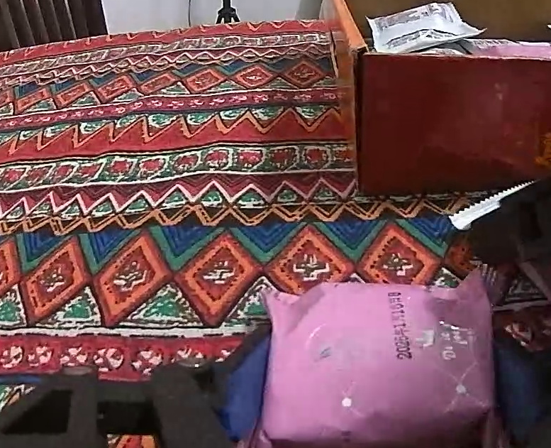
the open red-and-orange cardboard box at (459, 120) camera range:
21.7 cm
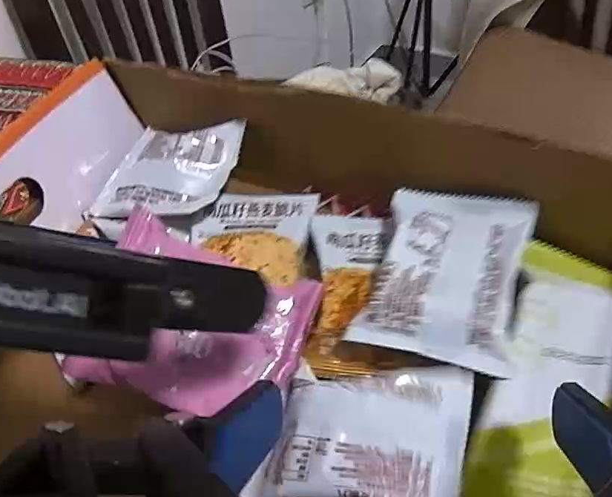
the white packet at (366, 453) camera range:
17.0 cm
